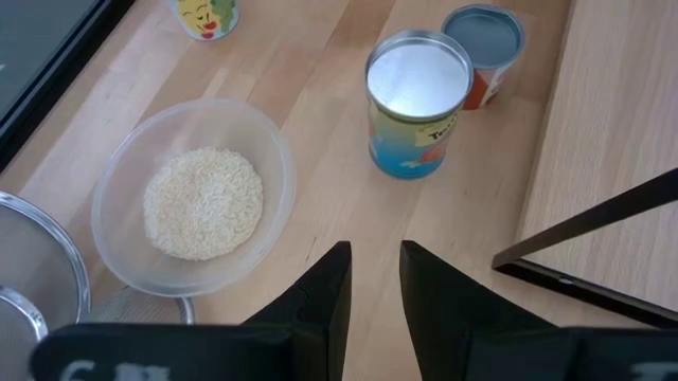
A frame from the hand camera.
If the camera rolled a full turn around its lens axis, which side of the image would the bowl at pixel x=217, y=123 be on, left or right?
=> left
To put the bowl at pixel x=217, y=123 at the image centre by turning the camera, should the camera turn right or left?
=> left
